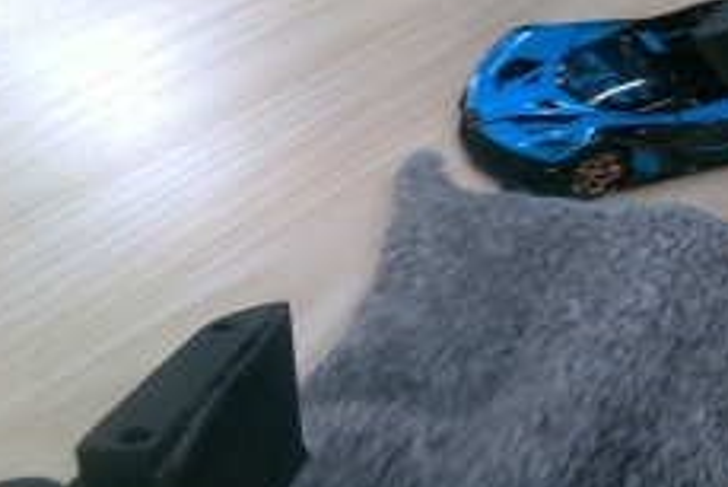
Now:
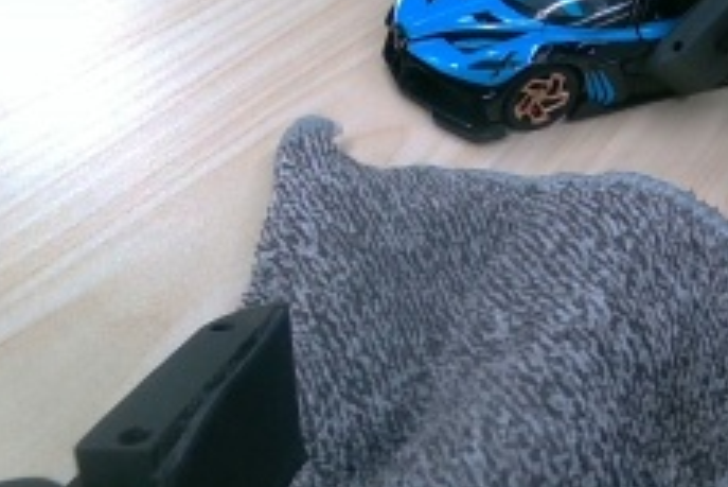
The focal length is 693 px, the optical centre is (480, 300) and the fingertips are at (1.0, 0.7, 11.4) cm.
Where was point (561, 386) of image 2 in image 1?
[620, 347]
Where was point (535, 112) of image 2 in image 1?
[591, 186]
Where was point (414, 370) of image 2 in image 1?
[503, 346]
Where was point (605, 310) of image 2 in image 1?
[655, 298]
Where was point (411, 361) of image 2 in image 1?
[501, 338]
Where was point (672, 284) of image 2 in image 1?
[707, 285]
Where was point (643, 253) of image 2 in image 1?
[686, 261]
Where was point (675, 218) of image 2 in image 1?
[712, 238]
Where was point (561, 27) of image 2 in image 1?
[612, 112]
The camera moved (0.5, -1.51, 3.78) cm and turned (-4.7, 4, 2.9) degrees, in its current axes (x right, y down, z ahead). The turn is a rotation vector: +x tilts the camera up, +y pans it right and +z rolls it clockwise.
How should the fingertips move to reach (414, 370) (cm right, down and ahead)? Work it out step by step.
Same point in image 1: (503, 346)
Lens distortion: small
With the camera's turn undone = (503, 346) rotated by (4.7, -4, -2.9) degrees = (455, 289)
Parallax in y = 289 − 370 = -81 px
Pixels from centre = 289 − 300 = -11 px
Depth = (focal length × move down − pixels from centre × move ahead) / parallax = (693 × (-1.51) − (-11) × 3.78) / (-81) = (-1046.43 − (-41.58)) / (-81) = -1004.85 / (-81) = 12.4 cm
Right of the camera = (x − centre x) × depth / focal length = (414 − 480) × 12.4 / 693 = -1.2 cm
Down from the camera = (y − centre y) × depth / focal length = (370 − 300) × 12.4 / 693 = 1.3 cm
From the fingertips = (right, down, depth) − fingertips = (-1.2, 1.3, 12.4) − (1.0, 0.7, 11.4) = (-2.2, 0.6, 1.0) cm
Between the fingers? maybe
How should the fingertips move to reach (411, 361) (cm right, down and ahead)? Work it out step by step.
Same point in image 1: (501, 338)
Lens distortion: small
With the camera's turn undone = (501, 338) rotated by (4.7, -4, -2.9) degrees = (453, 281)
Parallax in y = 281 − 361 = -80 px
Pixels from centre = 281 − 300 = -19 px
Depth = (focal length × move down − pixels from centre × move ahead) / parallax = (693 × (-1.51) − (-19) × 3.78) / (-80) = (-1046.43 − (-71.82)) / (-80) = -974.61 / (-80) = 12.2 cm
Right of the camera = (x − centre x) × depth / focal length = (411 − 480) × 12.2 / 693 = -1.2 cm
Down from the camera = (y − centre y) × depth / focal length = (361 − 300) × 12.2 / 693 = 1.1 cm
From the fingertips = (right, down, depth) − fingertips = (-1.2, 1.1, 12.2) − (1.0, 0.7, 11.4) = (-2.2, 0.4, 0.8) cm
Between the fingers? maybe
